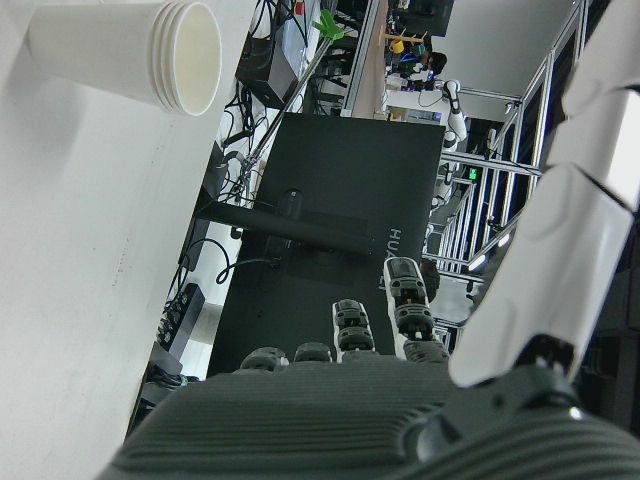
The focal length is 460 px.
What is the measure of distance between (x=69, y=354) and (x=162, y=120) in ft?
0.847

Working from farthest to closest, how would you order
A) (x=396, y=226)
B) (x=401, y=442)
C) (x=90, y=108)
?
(x=396, y=226) → (x=90, y=108) → (x=401, y=442)

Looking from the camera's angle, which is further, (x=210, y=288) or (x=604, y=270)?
(x=210, y=288)

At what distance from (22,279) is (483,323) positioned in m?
0.386

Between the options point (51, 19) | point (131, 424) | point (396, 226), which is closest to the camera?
point (51, 19)

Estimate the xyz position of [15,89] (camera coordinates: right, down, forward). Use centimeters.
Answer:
(-21.2, -10.7, 31.9)

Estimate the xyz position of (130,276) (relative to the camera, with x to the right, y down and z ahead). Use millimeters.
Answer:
(-210, 36, 511)

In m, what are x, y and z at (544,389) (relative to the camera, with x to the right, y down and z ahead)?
(0.032, 0.021, 0.067)

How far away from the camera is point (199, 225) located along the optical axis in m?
0.779

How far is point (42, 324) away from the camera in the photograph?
15.55 inches

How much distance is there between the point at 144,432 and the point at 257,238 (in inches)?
27.90

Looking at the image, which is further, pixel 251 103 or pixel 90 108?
pixel 251 103

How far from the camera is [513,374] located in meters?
0.071

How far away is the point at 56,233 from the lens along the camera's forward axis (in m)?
0.389

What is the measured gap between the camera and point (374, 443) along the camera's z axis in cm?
6.9

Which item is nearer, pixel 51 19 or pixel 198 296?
pixel 51 19

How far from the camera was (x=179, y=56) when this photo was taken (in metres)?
0.321

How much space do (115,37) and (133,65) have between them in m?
0.023

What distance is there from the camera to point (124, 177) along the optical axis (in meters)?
0.464

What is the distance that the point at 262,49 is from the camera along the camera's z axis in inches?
32.02

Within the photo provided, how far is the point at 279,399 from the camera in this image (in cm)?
7.9

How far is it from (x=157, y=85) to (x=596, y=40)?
0.262 m

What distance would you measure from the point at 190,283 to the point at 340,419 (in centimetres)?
75.2
